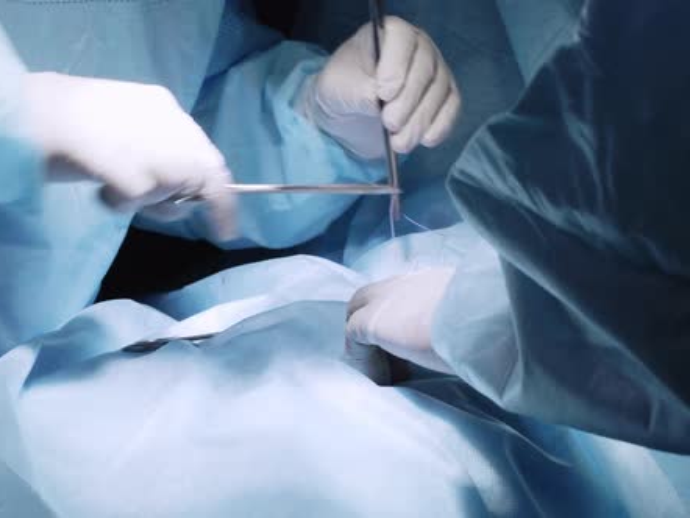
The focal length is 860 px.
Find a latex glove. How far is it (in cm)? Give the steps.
Position in the image: (128, 145)
Endpoints: (25, 91), (234, 203)
Apparent size = √((234 − 25)² + (203 − 91)²) = 237 px
Real size ≈ 13.5 cm
Distance from the camera = focal length × real size / apparent size = 860 × 13.5 / 237 = 49.0 cm
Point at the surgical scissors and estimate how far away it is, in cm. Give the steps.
Position in the image: (302, 189)
Endpoints: (172, 200), (397, 188)
Apparent size = √((397 − 172)² + (200 − 188)²) = 225 px
Real size ≈ 15.0 cm
Distance from the camera = focal length × real size / apparent size = 860 × 15.0 / 225 = 57.3 cm
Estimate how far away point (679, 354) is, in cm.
33.4
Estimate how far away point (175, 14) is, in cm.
62.1
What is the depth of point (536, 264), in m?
0.35
